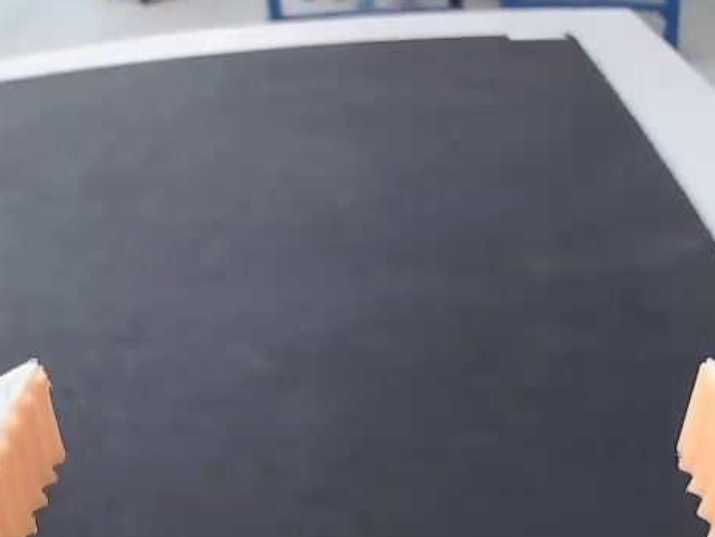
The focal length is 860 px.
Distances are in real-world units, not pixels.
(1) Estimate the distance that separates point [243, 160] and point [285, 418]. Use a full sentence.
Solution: The 3D distance between point [243, 160] and point [285, 418] comes to 321 millimetres.
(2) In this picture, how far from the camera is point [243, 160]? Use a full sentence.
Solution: Along the camera's viewing axis, point [243, 160] is 679 millimetres out.
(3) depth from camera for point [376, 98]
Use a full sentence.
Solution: In camera coordinates, point [376, 98] has a depth of 774 millimetres.
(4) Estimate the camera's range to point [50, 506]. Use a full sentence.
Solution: The distance between the lens and point [50, 506] is 358 millimetres.
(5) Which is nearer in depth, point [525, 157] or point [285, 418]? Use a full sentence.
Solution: In the depth comparison of point [525, 157] and point [285, 418], the closer one is point [285, 418].
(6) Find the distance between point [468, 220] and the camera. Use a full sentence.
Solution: Point [468, 220] appears at a camera distance of 562 millimetres.
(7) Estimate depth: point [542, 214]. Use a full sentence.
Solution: Point [542, 214] appears at a camera distance of 565 millimetres.
